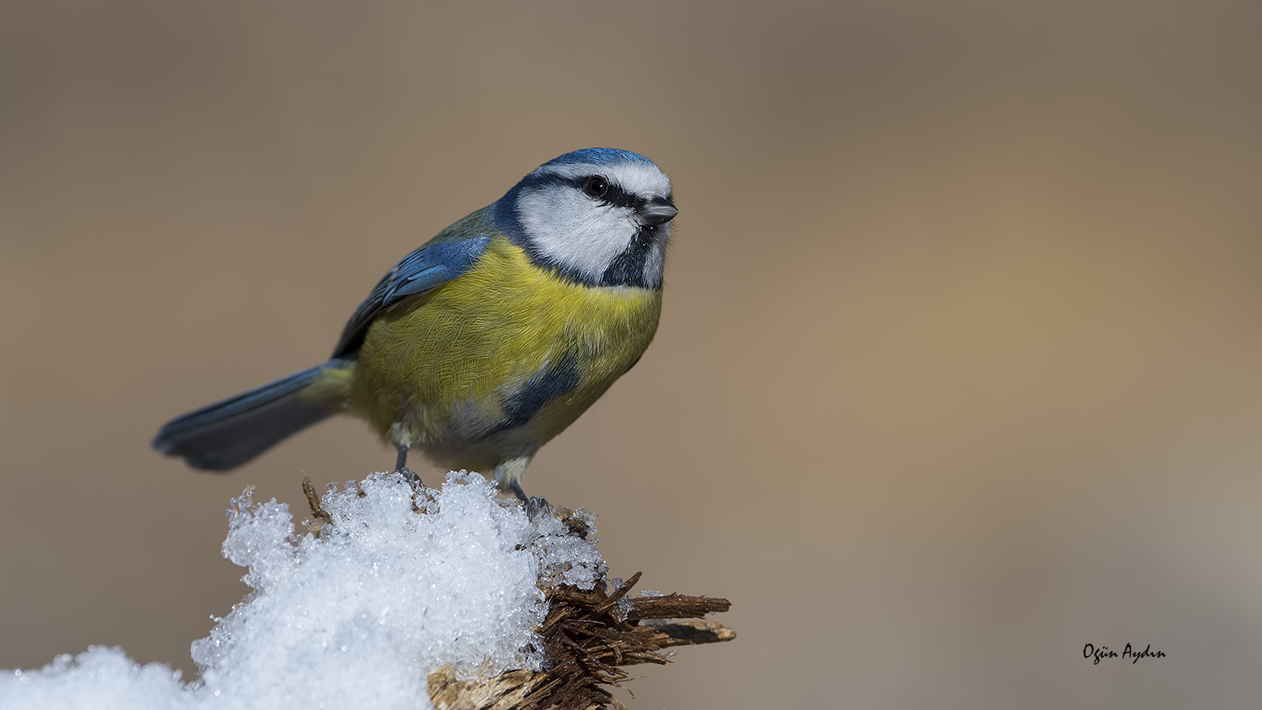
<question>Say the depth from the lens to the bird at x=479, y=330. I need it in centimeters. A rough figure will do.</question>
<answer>~21 centimetres</answer>
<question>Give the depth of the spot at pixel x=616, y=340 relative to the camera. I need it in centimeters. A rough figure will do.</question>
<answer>~21 centimetres</answer>
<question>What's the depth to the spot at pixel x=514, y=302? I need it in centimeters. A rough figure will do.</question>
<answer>~21 centimetres</answer>
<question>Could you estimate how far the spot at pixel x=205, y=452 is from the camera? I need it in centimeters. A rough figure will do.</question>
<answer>~26 centimetres</answer>
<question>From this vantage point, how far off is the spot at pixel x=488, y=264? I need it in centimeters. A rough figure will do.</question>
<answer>~22 centimetres</answer>
